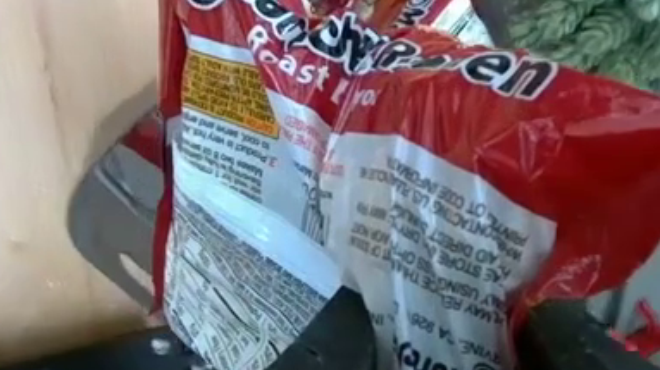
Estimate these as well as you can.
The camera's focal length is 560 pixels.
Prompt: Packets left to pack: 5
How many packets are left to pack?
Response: 5 packets

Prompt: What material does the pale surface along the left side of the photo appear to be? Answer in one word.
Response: Wood

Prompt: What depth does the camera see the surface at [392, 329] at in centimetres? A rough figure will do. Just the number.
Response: 8

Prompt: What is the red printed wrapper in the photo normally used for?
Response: Packaging food

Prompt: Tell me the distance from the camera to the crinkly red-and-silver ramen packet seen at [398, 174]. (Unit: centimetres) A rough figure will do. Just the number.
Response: 8

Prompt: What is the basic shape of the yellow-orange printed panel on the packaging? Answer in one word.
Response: Rectangular

